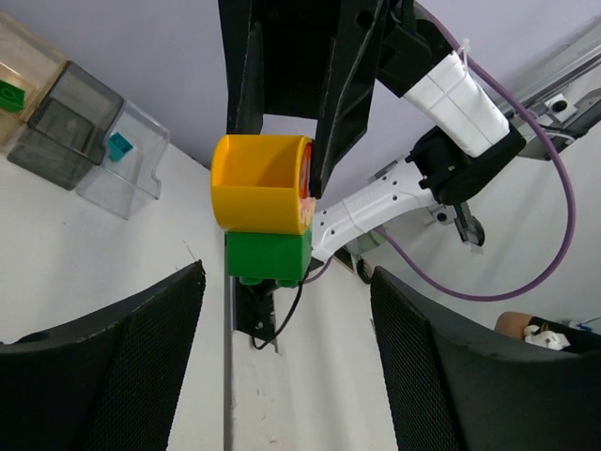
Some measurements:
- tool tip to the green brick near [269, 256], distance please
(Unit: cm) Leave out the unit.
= 0.9
